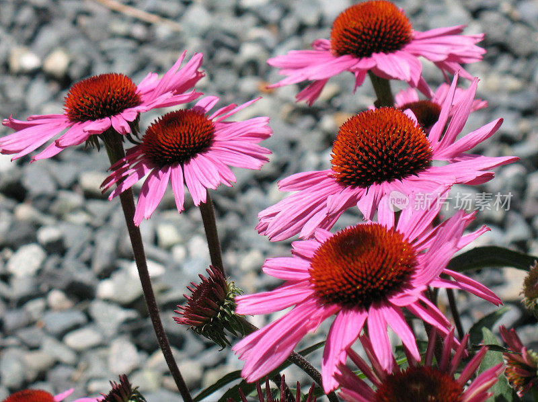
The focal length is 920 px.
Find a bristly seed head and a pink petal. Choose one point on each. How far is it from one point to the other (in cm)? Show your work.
Bristly seed head: at (361, 266), depth ≈ 32.2 cm
Pink petal: at (340, 343), depth ≈ 30.9 cm
Difference across the image ≈ 2.6 cm
Depth difference = 32.2 - 30.9 = 1.3 cm
Total distance = √(difference across the image² + depth difference²) = √(2.6² + 1.3²) = 2.9 cm
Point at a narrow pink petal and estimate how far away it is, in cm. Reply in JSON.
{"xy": [276, 340], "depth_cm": 31.8}
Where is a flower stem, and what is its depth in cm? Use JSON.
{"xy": [212, 233], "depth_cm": 40.1}
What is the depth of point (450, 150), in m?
0.375
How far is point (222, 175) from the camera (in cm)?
40.1
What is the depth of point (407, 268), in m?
0.327
